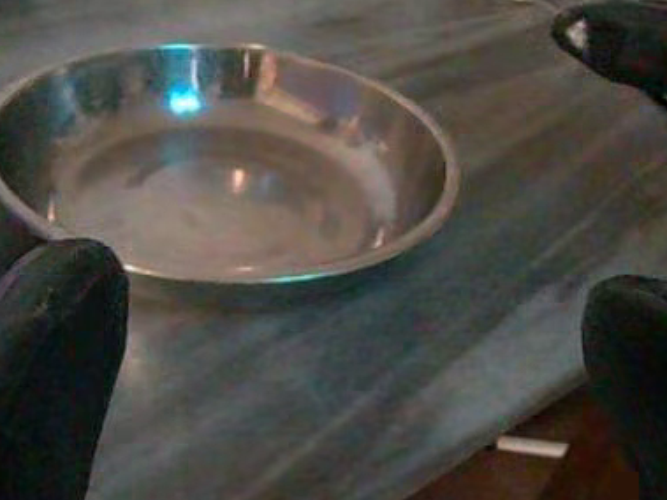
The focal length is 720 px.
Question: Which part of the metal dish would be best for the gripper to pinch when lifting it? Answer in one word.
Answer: Rim

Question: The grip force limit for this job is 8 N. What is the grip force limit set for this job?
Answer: 8 N

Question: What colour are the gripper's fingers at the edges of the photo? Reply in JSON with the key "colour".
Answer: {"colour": "black"}

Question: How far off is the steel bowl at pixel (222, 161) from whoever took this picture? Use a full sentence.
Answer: The distance between the camera and the steel bowl at pixel (222, 161) comes out to 26.1 centimeters.

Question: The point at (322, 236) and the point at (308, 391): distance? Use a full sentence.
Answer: As the crow flies, the point at (322, 236) to the point at (308, 391) is 6.7 centimeters.

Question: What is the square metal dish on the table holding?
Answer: The dish is round, and it looks empty.

